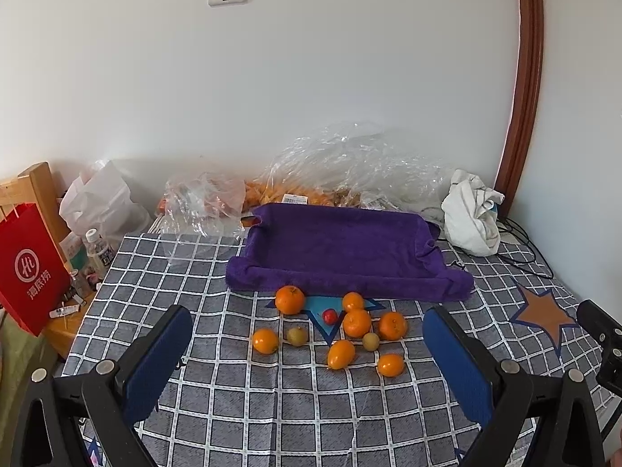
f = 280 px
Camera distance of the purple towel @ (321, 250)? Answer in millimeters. around 509 mm
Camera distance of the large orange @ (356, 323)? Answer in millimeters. around 347 mm
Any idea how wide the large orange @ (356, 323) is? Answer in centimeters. around 3.9 cm
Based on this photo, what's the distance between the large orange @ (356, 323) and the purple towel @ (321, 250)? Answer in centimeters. around 18.8 cm
